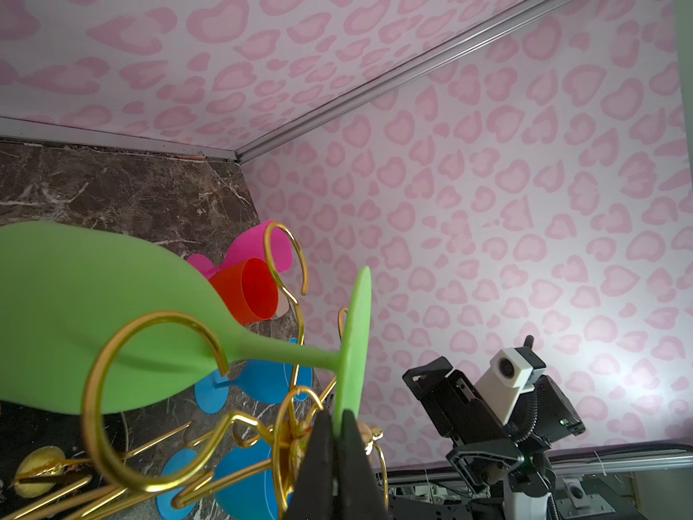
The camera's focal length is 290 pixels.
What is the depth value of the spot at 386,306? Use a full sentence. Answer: The spot at 386,306 appears at a camera distance of 84.0 cm.
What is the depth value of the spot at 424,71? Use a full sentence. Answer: The spot at 424,71 appears at a camera distance of 65.9 cm.
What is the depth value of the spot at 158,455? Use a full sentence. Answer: The spot at 158,455 appears at a camera distance of 36.6 cm.
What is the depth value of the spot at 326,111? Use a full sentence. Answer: The spot at 326,111 appears at a camera distance of 70.8 cm.
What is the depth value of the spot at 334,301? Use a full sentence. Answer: The spot at 334,301 appears at a camera distance of 86.6 cm.
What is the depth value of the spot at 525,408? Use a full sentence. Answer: The spot at 525,408 appears at a camera distance of 38.6 cm.
